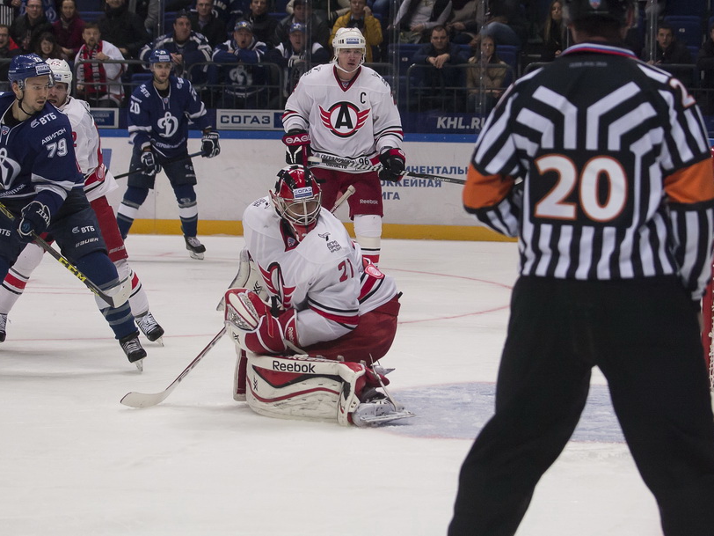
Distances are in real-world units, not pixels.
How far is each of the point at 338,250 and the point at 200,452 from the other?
3.02 ft

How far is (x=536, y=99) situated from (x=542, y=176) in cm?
12

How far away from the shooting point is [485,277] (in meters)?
14.1

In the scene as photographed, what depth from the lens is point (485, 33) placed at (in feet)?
57.7

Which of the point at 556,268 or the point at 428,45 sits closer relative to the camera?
the point at 556,268

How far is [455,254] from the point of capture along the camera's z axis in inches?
646

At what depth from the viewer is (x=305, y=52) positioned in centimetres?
1800

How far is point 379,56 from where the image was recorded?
17.8m

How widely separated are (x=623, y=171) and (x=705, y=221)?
0.15 meters

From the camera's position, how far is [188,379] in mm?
7877

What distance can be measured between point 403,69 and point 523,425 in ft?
47.6

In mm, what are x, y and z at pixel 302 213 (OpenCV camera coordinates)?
(-168, -169, 6548)

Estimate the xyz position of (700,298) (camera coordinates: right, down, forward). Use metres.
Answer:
(0.54, 0.05, 3.32)

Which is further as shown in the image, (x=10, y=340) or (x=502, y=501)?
(x=10, y=340)

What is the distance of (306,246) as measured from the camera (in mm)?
6520

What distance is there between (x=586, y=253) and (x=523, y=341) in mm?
184

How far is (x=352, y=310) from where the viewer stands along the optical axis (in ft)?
21.6

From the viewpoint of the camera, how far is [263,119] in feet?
59.5

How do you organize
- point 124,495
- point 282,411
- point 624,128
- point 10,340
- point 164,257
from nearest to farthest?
point 624,128, point 124,495, point 282,411, point 10,340, point 164,257

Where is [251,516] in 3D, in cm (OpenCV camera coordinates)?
(-24, 57, 482)

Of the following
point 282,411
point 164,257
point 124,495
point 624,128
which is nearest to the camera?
point 624,128

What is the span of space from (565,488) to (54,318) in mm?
5981

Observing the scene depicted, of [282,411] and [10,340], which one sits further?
[10,340]
